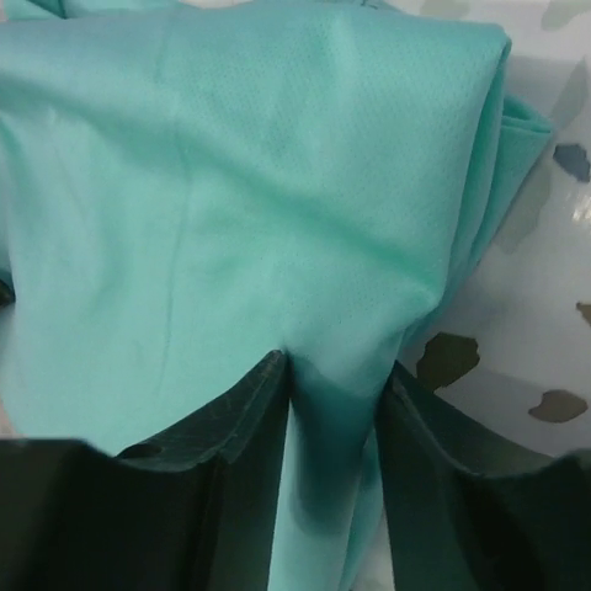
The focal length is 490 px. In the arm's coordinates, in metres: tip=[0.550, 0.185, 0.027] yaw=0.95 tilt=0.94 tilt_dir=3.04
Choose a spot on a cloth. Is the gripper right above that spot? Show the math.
Cloth: pixel (213, 190)
Where the gripper would land: (351, 354)
Offset right in the image ≈ -0.037 m
Offset up in the image ≈ 0.053 m
Image right, in the arm's axes = (cos(yaw), sin(yaw)) = (cos(0.95), sin(0.95)) = (0.582, 0.813)
Image up, in the arm's axes = (-sin(yaw), cos(yaw)) = (-0.813, 0.582)
Move = offset right × image right + offset up × image up = -0.037 × (0.582, 0.813) + 0.053 × (-0.813, 0.582) = (-0.065, 0.001) m
Target = tip + move = (0.550, 0.185) + (-0.065, 0.001) = (0.485, 0.186) m
Distance to move = √((-0.065)² + 0.001²) = 0.065 m
Lined up (within 0.02 m)? 0.065 ≥ 0.02, so no
